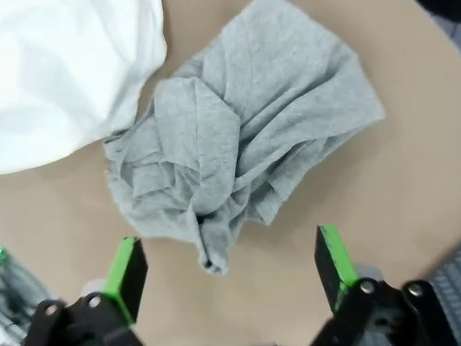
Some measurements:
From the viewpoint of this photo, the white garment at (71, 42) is 16.8 cm away.
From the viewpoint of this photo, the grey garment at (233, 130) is 22.6 cm away.
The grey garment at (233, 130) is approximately 13.9 cm in width.
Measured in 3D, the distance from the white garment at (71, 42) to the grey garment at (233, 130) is 13.3 cm.
